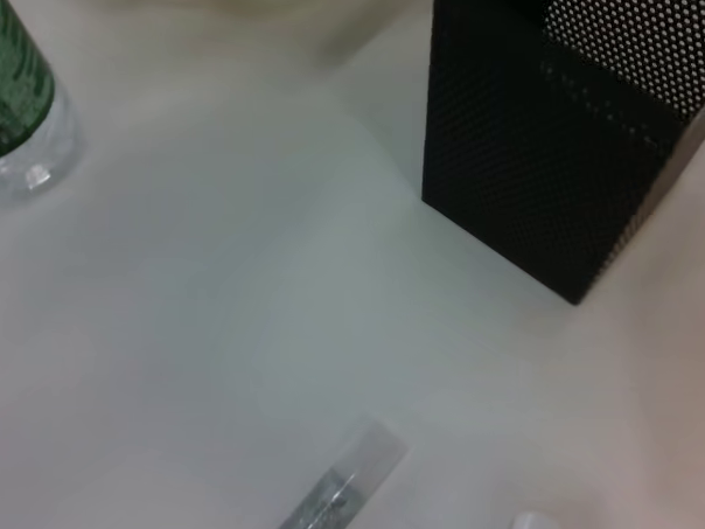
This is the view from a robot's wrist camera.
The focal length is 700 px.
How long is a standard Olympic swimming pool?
A standard Olympic swimming pool is 50 metres long.

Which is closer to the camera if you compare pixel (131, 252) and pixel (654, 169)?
pixel (654, 169)

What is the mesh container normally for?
Holding pens and stationery

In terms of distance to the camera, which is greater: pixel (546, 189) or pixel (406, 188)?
pixel (406, 188)

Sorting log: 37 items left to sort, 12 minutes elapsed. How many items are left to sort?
There are 37 items left to sort.

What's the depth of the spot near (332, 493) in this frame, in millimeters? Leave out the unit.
227

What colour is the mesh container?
Black

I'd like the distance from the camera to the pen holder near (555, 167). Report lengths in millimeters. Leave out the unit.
203

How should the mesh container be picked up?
Keep it upright, grip its sides

